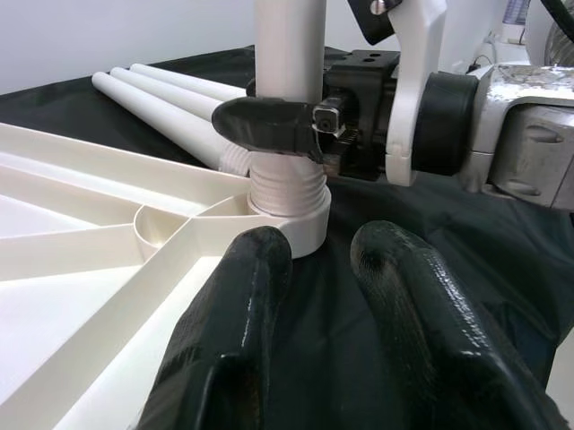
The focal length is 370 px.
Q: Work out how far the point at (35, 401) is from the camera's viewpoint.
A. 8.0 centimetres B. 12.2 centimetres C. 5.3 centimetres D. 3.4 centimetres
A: B
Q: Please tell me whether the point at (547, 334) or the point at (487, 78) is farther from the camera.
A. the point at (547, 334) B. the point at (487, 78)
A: A
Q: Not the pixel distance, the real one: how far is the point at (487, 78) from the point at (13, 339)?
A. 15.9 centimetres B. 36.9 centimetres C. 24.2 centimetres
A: C
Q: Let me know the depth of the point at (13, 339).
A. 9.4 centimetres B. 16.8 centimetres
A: B
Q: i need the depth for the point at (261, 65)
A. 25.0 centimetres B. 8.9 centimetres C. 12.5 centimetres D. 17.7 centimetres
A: D
